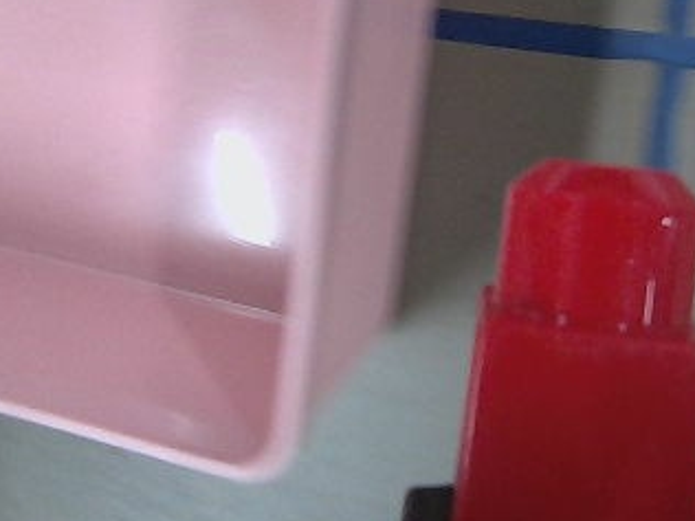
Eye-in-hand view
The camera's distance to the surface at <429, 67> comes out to thirty-three centimetres.
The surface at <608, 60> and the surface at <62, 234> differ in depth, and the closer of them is the surface at <608, 60>.
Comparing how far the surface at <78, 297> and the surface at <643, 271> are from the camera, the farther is the surface at <78, 297>.
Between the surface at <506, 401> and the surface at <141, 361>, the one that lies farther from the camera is the surface at <141, 361>.
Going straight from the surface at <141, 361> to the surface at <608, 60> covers seventeen centimetres.
